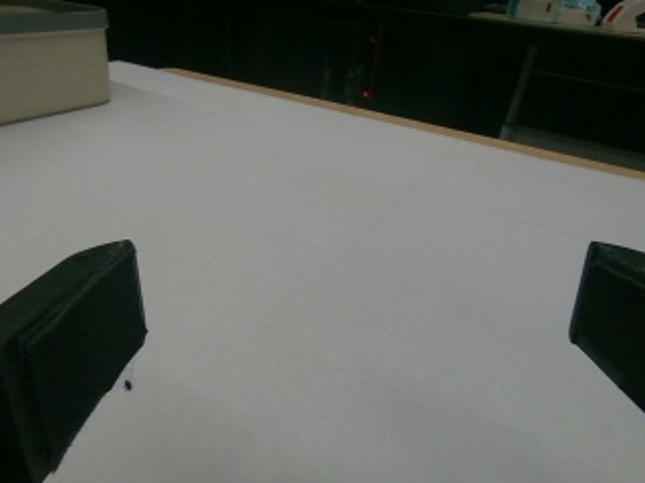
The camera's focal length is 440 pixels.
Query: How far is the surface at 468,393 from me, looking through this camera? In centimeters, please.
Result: 17.8 cm, roughly.
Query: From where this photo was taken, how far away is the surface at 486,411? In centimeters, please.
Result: Maybe 17.2 cm.
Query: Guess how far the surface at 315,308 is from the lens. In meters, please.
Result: Roughly 0.212 m.
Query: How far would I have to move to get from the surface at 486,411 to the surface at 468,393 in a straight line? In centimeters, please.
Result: Approximately 1.0 cm.
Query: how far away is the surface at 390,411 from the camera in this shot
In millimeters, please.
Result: Depth: 167 mm.
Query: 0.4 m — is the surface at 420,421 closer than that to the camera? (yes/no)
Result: Yes.
